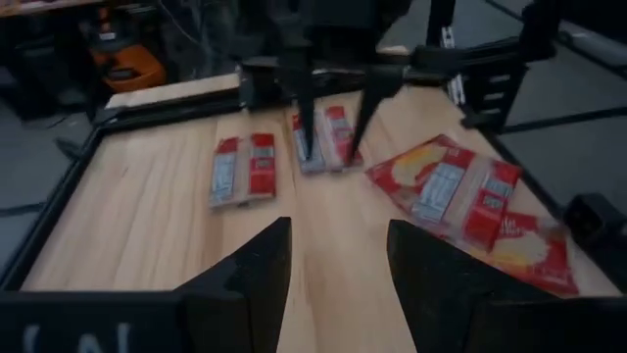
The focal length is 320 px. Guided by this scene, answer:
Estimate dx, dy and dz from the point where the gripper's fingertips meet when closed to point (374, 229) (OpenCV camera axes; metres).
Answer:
(0.071, 0.050, 0.323)

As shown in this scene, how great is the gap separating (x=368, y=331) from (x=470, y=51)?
25.58 inches

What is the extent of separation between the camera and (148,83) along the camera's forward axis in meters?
2.420

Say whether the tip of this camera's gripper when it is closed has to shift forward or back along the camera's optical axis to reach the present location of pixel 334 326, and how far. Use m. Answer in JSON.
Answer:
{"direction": "forward", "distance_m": 0.239}

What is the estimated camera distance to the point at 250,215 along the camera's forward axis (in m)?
0.473

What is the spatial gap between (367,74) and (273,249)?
0.204 meters

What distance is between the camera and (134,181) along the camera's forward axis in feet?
1.814

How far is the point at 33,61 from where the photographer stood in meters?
2.227

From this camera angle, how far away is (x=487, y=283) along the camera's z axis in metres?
0.063

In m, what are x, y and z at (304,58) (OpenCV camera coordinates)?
(-0.009, -0.095, 0.249)

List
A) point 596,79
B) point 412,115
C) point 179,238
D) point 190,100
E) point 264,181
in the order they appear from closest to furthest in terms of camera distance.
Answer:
point 179,238
point 264,181
point 412,115
point 190,100
point 596,79

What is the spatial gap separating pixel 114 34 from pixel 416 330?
111.79 inches

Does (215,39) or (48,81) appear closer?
(48,81)

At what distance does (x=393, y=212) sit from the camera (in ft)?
1.480

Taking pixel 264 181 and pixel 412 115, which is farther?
pixel 412 115

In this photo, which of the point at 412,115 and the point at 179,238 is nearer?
the point at 179,238

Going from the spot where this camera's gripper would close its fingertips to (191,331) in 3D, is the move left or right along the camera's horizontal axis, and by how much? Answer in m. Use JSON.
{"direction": "left", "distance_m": 0.024}

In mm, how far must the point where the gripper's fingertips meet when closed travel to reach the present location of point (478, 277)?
50

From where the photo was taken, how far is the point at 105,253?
449mm

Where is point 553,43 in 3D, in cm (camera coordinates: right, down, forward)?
(52.3, -29.9, 69.1)

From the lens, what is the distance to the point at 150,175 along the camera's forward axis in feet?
1.842

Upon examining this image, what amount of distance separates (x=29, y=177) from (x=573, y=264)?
2.651m

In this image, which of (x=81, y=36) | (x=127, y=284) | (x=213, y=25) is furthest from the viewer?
(x=213, y=25)

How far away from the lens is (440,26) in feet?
2.031

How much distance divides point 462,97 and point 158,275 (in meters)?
0.608

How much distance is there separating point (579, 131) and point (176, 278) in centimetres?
219.3

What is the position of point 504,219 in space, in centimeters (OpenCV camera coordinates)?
(24.3, 5.1, 40.6)
